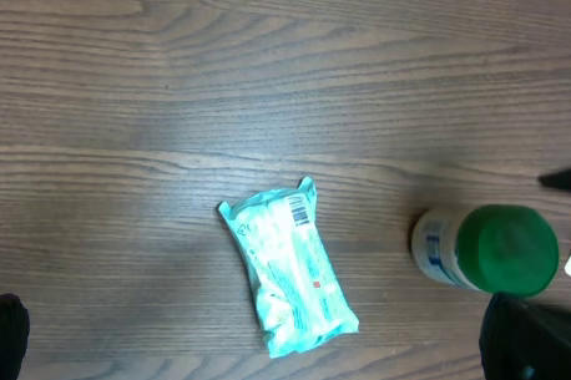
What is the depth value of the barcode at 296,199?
About 12.6 in.
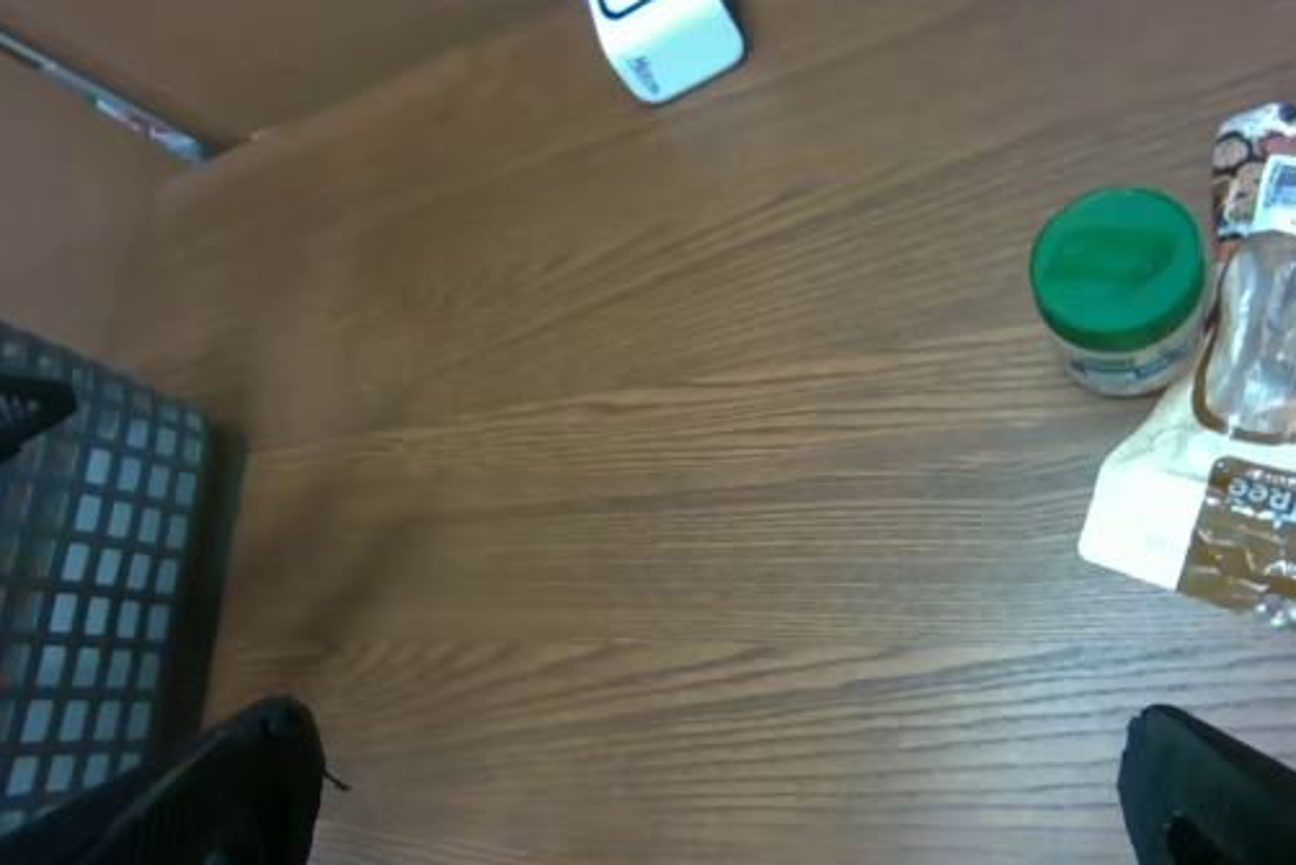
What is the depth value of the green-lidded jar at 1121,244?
About 13.3 in.
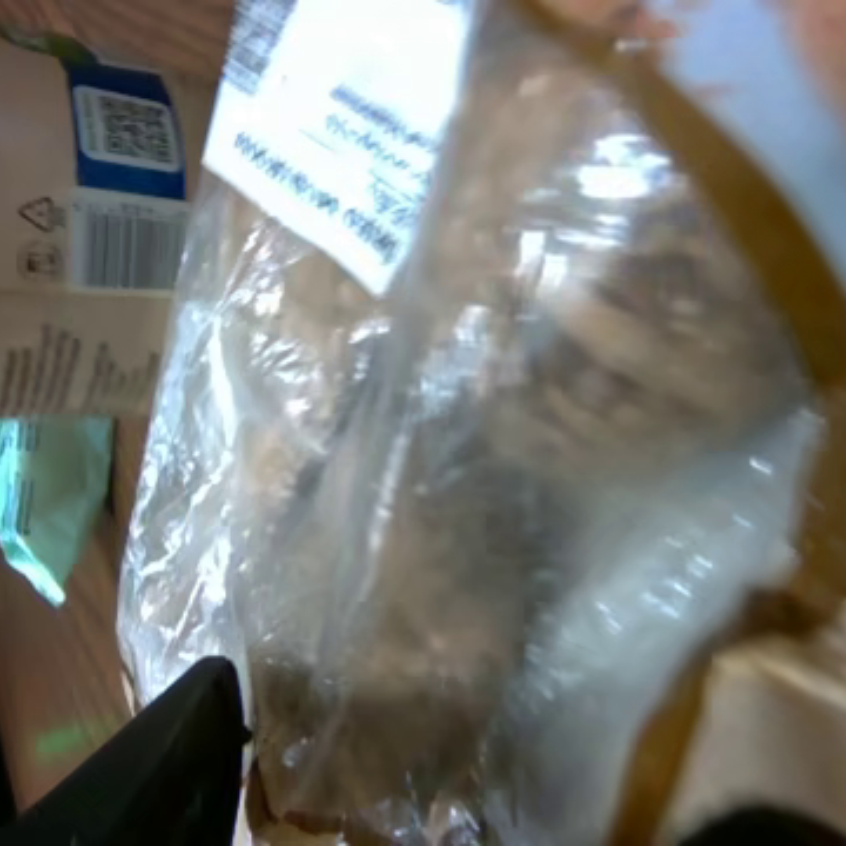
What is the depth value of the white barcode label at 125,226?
About 4.6 in.
